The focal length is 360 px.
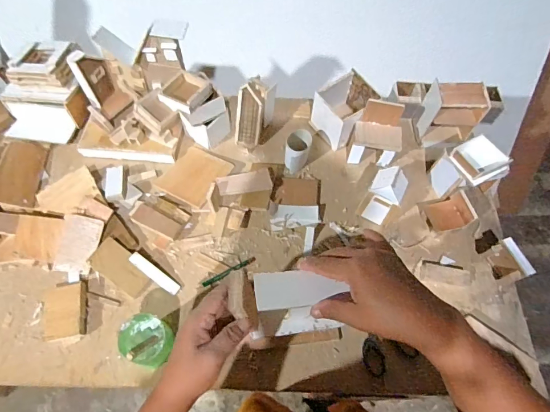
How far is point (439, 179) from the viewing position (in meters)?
0.634

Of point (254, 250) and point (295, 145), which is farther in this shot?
point (295, 145)

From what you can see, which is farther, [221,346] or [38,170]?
[38,170]

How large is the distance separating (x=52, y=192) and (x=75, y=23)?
0.638m

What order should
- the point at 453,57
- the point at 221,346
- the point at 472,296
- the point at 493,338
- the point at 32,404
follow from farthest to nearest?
the point at 32,404, the point at 453,57, the point at 472,296, the point at 493,338, the point at 221,346

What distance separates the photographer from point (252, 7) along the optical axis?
986mm

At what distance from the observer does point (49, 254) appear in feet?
1.804

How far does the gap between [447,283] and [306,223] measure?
0.231 m

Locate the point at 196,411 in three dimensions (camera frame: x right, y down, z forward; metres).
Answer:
(-0.259, 0.677, 1.191)

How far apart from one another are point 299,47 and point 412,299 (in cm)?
91.3

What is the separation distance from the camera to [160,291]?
21.41 inches

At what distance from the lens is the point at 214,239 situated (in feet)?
1.906

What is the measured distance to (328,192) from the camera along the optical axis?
632mm

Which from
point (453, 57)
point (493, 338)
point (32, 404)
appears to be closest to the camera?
point (493, 338)

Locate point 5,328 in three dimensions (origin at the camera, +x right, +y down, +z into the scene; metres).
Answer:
(-0.384, 0.175, 0.516)

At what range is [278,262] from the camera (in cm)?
57.1

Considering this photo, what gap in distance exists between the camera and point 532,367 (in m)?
0.486

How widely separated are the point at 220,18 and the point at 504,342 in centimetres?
98.2

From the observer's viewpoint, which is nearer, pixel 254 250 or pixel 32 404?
pixel 254 250

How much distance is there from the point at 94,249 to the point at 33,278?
0.326ft

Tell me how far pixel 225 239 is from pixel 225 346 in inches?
9.01

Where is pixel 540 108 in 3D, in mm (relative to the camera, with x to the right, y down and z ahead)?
(1056, -386, 1436)

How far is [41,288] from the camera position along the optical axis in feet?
1.785
